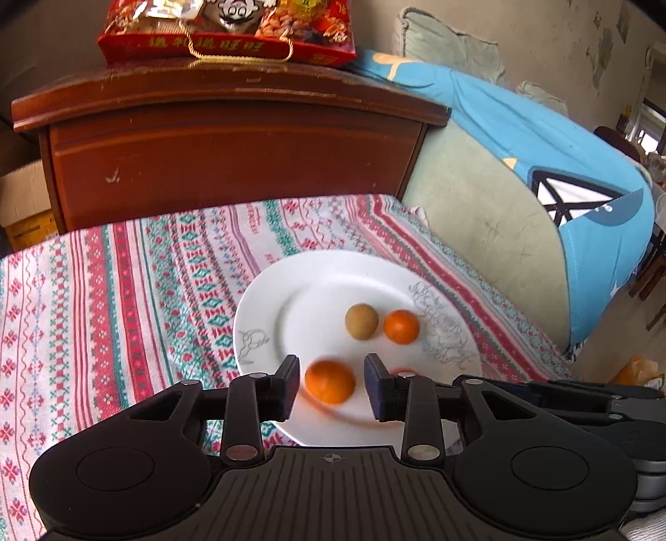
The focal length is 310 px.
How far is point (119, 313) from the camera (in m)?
0.204
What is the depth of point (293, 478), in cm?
5.1
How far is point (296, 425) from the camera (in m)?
0.173
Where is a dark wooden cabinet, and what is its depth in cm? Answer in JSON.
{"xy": [233, 141], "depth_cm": 26.4}
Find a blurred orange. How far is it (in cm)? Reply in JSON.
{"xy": [330, 382], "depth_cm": 18.8}
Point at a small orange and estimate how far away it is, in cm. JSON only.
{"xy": [401, 327], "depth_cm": 23.8}
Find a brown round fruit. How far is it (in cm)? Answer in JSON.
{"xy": [361, 321], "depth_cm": 23.4}
